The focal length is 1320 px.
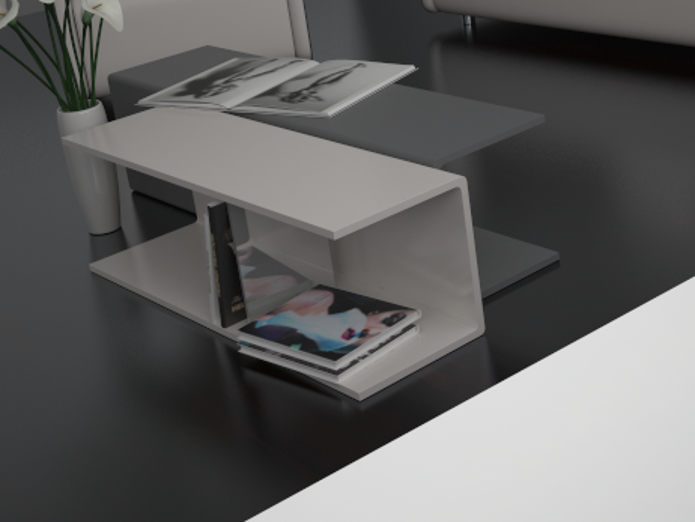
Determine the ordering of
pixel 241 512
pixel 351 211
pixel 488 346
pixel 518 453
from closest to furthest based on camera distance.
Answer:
pixel 518 453 → pixel 241 512 → pixel 351 211 → pixel 488 346

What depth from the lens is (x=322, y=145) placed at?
8.57 ft

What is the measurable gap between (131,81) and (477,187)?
0.89 m

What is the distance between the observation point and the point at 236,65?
3.25 meters

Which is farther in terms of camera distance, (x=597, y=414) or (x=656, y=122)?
(x=656, y=122)

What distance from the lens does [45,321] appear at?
111 inches

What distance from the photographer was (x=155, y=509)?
2.11 m

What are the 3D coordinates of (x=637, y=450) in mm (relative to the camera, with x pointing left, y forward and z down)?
(-99, 453, 64)

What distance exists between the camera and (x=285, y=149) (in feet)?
8.60

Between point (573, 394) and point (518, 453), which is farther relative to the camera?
point (573, 394)

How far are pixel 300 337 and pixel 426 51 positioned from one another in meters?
2.15

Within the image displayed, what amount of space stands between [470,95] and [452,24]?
0.92m

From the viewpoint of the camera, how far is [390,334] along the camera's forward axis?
2444 millimetres

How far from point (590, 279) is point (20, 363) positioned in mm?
1113

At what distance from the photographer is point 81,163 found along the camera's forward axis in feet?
10.4

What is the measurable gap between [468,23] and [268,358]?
250 centimetres

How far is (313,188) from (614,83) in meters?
1.66

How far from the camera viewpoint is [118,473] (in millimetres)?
2229

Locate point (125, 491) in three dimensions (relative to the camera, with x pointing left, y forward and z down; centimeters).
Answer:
(34, 218, 35)

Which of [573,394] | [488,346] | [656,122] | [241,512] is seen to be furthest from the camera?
[656,122]

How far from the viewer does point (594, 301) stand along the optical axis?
2.51m

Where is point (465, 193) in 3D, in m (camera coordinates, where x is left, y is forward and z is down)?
(-0.21, 2.35, -0.12)

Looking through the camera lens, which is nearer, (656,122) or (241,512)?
(241,512)
